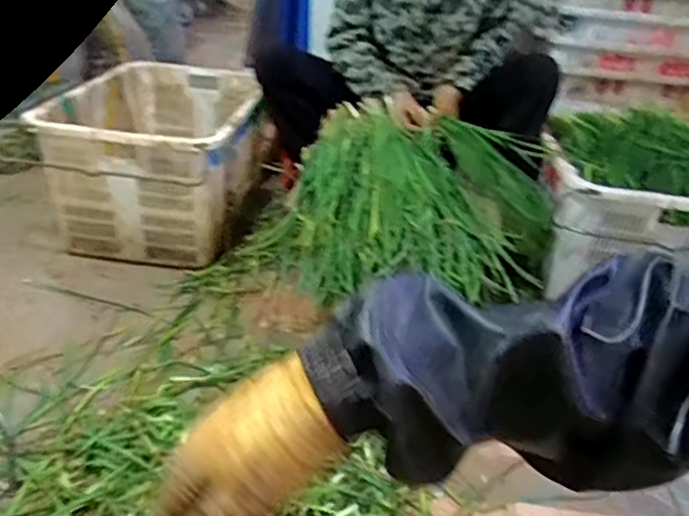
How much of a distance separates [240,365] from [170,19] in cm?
196.4

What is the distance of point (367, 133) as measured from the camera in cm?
120.1

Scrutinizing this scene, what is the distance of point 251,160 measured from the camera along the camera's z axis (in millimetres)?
1734

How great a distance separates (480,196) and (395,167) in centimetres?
24.5

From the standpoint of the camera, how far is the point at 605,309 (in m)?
0.297

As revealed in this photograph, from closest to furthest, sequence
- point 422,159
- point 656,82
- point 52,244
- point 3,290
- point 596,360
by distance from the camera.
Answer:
point 596,360
point 422,159
point 3,290
point 52,244
point 656,82

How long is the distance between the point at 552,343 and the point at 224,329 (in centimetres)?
108.3

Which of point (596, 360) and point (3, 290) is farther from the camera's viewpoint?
point (3, 290)

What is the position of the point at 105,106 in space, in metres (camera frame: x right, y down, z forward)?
(-0.667, -0.423, 1.711)

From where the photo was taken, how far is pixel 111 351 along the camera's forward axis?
125.0 centimetres

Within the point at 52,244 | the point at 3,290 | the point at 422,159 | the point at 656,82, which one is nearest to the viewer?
the point at 422,159

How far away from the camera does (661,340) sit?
27.7cm

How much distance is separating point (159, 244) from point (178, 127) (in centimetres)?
63.6

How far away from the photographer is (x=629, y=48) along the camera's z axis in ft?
5.891

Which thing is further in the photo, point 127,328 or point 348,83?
point 348,83

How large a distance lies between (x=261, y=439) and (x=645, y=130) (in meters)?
1.507

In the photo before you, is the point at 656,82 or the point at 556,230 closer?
the point at 556,230

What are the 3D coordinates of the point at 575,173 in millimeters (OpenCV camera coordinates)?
(488, -178, 1296)

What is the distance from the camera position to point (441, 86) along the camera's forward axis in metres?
1.533

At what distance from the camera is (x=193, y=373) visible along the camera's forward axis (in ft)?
3.860

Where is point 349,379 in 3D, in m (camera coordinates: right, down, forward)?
(0.002, 0.055, 0.275)

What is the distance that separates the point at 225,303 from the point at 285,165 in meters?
0.522

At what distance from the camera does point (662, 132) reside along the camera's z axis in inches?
60.72
